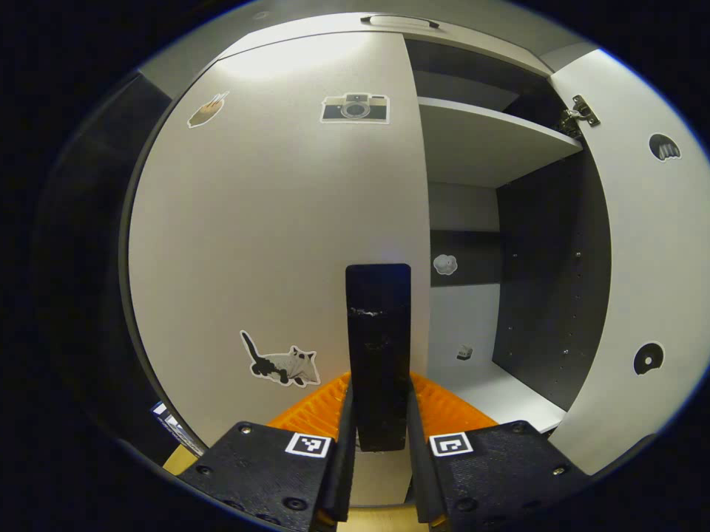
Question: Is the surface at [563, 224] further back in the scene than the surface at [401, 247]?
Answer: yes

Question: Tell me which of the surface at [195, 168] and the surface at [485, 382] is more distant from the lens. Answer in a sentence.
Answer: The surface at [485, 382] is the more distant one.

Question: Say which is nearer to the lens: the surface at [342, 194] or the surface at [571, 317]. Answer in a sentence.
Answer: The surface at [342, 194] is closest.

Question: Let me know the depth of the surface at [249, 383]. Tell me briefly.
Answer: About 14.1 cm from the camera.

